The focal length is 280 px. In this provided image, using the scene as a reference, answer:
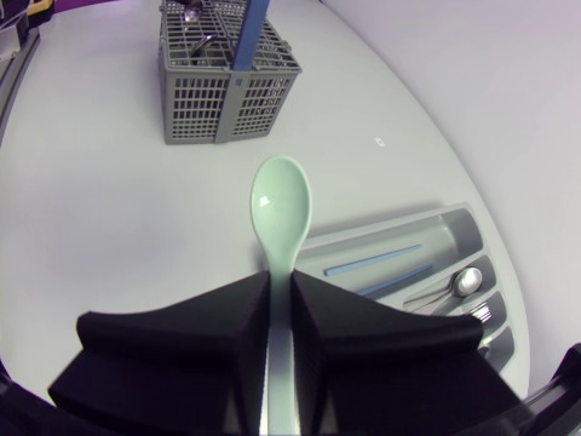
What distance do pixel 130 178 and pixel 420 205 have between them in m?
0.434

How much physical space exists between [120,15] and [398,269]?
745mm

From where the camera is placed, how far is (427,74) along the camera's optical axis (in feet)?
1.915

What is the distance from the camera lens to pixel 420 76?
606 millimetres

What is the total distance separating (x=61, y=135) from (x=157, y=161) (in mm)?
155

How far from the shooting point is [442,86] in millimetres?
562

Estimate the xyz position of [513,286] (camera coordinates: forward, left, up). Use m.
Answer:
(0.455, -0.503, -0.162)

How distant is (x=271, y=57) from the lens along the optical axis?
0.275m

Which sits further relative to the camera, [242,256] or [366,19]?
[366,19]

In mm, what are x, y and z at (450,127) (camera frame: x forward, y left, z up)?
(582, -406, 221)

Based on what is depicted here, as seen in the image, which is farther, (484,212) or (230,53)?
(484,212)

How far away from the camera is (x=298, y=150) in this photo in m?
0.382

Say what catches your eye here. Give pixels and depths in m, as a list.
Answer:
- pale green spoon [280, 199]: 0.106 m

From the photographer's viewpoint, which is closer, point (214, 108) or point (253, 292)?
point (253, 292)

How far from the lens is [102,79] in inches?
12.37

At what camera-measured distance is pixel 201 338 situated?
0.041m

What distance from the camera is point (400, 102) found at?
58.0 cm

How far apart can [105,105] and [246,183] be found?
236mm
